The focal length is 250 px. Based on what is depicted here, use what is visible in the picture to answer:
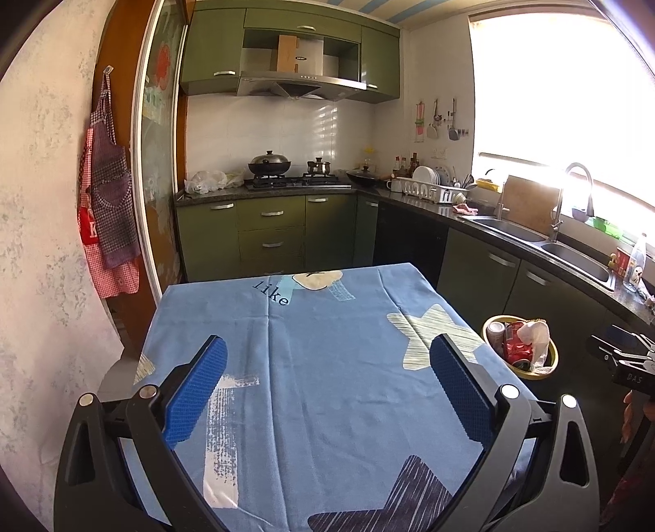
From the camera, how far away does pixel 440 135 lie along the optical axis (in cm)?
153.6

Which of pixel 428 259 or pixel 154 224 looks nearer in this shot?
pixel 154 224

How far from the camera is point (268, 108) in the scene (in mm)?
1732

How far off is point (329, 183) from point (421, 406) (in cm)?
171.3

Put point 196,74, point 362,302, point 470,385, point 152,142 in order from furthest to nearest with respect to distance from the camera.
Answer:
point 196,74 → point 152,142 → point 362,302 → point 470,385

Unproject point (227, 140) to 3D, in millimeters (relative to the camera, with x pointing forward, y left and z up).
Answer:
(1720, 779, 1035)

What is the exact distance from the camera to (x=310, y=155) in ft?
6.647

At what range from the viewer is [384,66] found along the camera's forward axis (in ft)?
5.050

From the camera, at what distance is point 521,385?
0.291 m

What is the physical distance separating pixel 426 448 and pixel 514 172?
1.578m

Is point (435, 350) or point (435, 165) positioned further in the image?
point (435, 165)

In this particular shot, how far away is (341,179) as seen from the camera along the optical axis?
1.999 m

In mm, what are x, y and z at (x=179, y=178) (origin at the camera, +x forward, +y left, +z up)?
(1510, 1052, 657)

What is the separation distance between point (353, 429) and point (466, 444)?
0.490 feet

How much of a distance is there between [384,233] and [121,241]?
1436mm

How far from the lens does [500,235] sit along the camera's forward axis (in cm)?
81.7

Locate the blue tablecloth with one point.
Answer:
[327, 348]

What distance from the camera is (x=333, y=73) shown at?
5.742 ft
